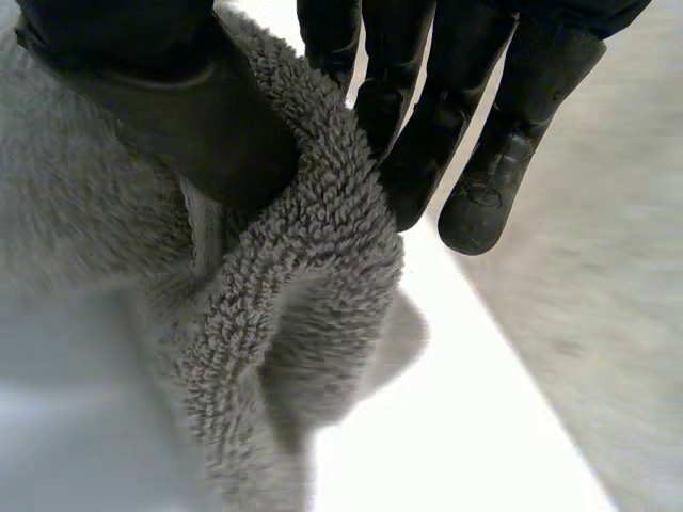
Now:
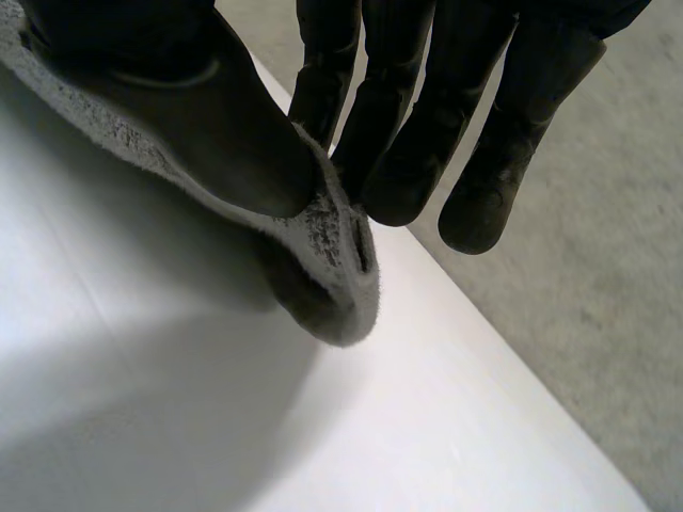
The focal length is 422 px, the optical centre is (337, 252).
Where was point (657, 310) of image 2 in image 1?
out of view
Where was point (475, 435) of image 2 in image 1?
out of view
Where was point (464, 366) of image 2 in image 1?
out of view
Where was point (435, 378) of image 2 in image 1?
out of view
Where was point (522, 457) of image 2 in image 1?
out of view
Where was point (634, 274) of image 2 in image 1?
out of view
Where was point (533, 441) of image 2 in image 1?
out of view
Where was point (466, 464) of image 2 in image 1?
out of view
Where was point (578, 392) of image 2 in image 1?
out of view
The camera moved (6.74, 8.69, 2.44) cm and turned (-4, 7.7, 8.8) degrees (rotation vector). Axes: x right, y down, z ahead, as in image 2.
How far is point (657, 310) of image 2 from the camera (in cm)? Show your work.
In image 1: out of view, so can't triangulate
Estimated depth ≈ 52.0 cm
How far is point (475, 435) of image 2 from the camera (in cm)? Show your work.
In image 1: out of view, so can't triangulate
Estimated depth ≈ 33.6 cm
